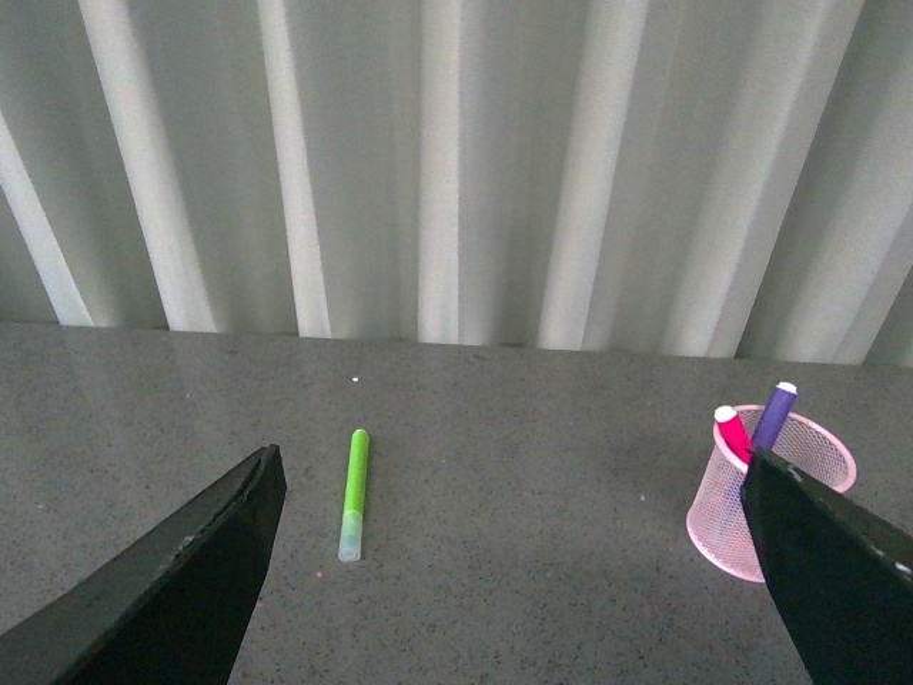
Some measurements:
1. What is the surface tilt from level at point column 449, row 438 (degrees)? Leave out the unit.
0
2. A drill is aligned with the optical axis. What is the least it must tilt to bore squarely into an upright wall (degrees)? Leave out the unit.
30
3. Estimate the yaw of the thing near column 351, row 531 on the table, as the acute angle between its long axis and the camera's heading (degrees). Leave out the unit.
5
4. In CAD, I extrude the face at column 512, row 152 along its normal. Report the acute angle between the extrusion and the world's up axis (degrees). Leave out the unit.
88
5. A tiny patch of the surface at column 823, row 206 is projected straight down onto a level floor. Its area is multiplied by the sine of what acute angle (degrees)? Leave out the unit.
4
